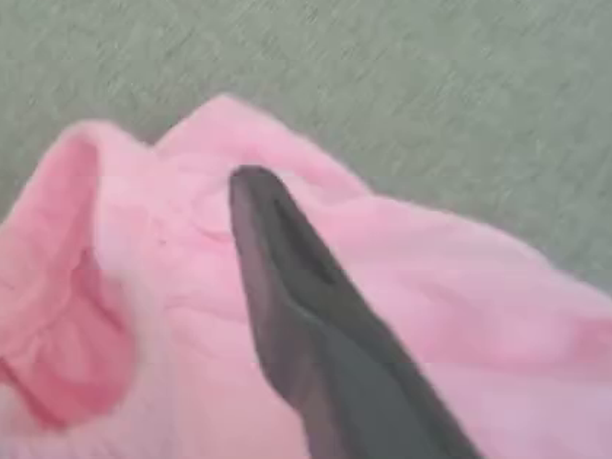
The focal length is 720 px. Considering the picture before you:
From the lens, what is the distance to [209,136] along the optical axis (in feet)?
0.59

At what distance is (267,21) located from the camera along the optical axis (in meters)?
0.21

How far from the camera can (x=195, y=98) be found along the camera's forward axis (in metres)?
0.20

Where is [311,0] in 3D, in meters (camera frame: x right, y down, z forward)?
(0.003, -0.067, 0.217)

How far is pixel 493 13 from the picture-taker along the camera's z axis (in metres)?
0.23

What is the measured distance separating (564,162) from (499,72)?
0.095 ft

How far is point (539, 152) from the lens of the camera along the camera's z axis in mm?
215

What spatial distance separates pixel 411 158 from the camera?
0.677 feet

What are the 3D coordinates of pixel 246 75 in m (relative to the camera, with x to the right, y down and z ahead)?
(-0.015, -0.043, 0.204)

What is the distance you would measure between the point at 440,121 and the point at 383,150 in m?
0.02

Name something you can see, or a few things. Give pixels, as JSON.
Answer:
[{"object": "garment", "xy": [513, 411]}]

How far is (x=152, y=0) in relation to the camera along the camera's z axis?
0.676 ft

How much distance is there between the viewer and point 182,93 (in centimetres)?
19.9
